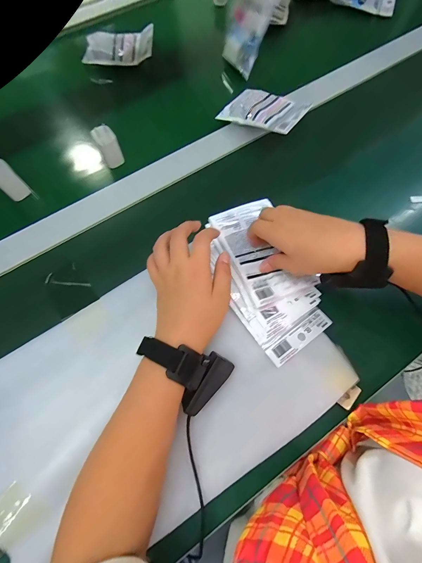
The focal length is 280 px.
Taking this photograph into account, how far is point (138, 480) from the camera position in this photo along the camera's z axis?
0.262m

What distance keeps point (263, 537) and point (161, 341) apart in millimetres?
178

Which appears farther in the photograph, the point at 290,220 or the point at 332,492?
the point at 290,220

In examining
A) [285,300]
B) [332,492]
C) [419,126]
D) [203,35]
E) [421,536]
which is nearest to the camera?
[421,536]

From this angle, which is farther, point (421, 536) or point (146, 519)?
point (146, 519)

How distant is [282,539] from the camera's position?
204 mm

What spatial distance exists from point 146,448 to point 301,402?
17.4 centimetres

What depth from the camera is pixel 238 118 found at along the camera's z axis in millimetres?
450

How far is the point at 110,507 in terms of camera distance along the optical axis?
0.798ft

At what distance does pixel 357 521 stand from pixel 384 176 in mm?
688

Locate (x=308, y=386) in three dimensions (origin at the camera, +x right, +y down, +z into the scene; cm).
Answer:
(11.3, 12.2, 32.0)

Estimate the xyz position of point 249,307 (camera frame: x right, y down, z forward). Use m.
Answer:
(0.048, 0.033, 0.342)

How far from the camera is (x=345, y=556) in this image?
18.0 cm

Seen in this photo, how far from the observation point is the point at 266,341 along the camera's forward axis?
13.09 inches

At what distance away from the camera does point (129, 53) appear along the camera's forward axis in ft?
1.733

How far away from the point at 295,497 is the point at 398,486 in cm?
8.9

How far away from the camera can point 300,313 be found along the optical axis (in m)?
0.352

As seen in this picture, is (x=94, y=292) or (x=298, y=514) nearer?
(x=298, y=514)

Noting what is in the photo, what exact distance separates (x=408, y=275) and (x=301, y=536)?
267mm

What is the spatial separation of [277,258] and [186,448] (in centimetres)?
24.2

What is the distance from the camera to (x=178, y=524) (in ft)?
0.930

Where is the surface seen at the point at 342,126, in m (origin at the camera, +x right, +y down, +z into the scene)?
(0.299, -0.353, 0.628)

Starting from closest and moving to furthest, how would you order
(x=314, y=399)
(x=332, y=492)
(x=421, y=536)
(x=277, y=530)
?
1. (x=421, y=536)
2. (x=277, y=530)
3. (x=332, y=492)
4. (x=314, y=399)
